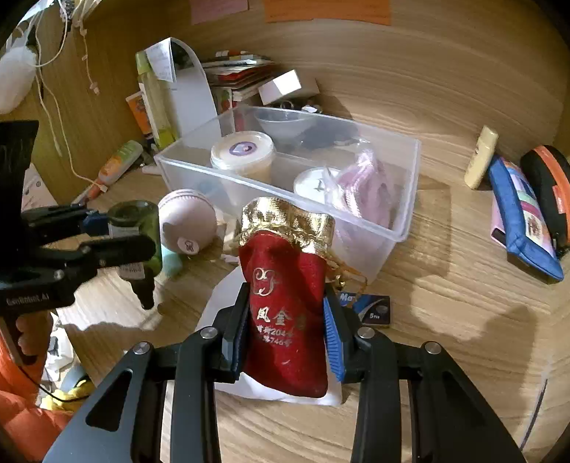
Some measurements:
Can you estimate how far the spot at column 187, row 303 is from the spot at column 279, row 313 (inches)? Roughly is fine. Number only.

5

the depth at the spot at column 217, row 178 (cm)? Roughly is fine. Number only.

18

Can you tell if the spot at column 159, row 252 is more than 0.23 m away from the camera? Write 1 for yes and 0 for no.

0

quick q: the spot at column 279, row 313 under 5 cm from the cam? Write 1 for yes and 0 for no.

0

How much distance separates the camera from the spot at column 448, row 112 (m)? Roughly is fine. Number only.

0.24

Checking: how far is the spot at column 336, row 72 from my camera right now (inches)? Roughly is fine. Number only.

11

